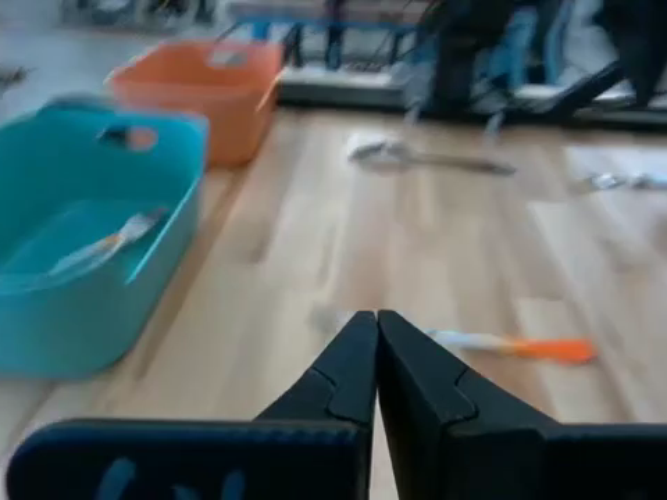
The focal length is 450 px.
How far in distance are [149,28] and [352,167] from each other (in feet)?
17.076

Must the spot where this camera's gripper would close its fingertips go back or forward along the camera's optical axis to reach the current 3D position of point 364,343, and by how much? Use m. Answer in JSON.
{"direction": "back", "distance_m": 0.025}

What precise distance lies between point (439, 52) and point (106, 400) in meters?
0.514

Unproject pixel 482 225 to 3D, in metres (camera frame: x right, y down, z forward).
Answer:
(0.129, -0.021, 0.386)

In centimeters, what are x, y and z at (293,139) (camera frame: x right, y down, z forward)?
(-4.5, -12.7, 52.0)

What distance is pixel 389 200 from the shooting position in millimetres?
415

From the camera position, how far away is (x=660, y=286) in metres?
0.327

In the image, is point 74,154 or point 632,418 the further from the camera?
point 74,154

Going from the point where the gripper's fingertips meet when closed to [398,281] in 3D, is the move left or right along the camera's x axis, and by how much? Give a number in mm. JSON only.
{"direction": "right", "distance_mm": 35}

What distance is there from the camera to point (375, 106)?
601mm

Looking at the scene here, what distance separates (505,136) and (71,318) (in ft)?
1.667

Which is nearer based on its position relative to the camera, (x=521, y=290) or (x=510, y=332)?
(x=510, y=332)

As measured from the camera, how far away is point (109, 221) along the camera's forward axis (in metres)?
0.361

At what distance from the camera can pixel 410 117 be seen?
0.581 m

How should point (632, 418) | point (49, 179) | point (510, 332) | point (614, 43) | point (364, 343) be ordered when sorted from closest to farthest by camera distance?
point (364, 343), point (632, 418), point (510, 332), point (614, 43), point (49, 179)

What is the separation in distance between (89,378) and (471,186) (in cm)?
36.0

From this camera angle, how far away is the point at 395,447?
0.277 ft

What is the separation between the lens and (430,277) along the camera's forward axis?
0.327 m

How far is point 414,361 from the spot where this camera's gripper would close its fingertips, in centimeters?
3.3

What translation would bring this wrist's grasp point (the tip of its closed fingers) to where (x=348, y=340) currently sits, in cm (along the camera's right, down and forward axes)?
(-0.9, -0.3, -2.3)

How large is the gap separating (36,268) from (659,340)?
0.416 metres

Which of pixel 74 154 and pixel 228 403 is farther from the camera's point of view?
pixel 74 154

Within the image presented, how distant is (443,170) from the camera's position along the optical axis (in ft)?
1.543

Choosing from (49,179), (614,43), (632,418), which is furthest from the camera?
(49,179)

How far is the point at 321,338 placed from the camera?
27.4cm

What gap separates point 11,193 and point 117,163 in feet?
0.248

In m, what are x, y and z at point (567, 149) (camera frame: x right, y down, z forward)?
(0.279, -0.120, 0.531)
